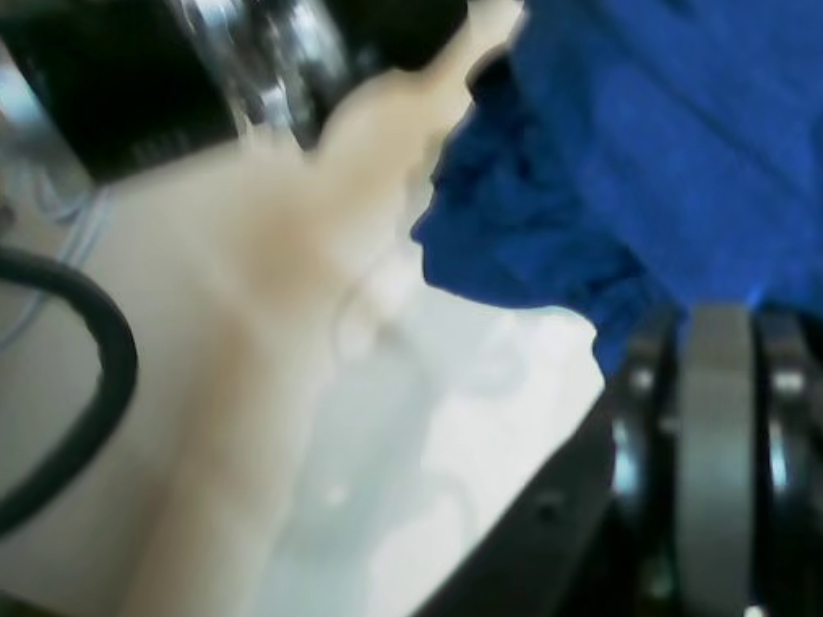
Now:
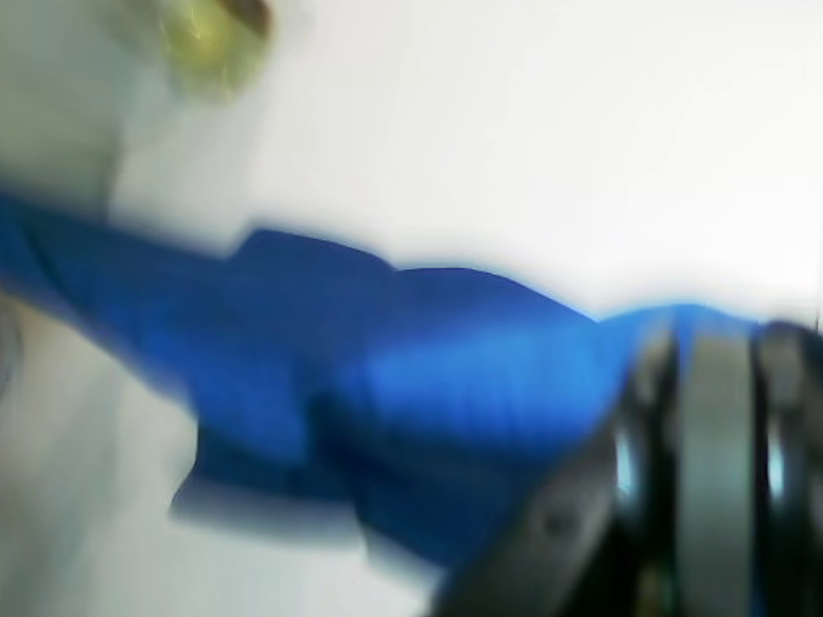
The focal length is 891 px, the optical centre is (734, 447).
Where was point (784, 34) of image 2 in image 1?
out of view
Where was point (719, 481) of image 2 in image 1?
moved
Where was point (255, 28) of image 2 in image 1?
out of view
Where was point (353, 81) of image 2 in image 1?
out of view
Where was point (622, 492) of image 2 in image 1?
on the gripper
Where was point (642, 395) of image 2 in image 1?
on the gripper
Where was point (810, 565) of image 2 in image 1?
on the gripper
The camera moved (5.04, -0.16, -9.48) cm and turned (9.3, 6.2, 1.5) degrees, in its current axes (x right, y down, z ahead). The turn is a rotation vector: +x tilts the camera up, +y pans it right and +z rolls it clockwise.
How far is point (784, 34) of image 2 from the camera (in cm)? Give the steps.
In image 1: out of view, so can't triangulate
Depth: about 47.1 cm
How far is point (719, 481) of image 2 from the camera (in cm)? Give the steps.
In image 1: it moved, so can't triangulate
Depth: about 9.4 cm
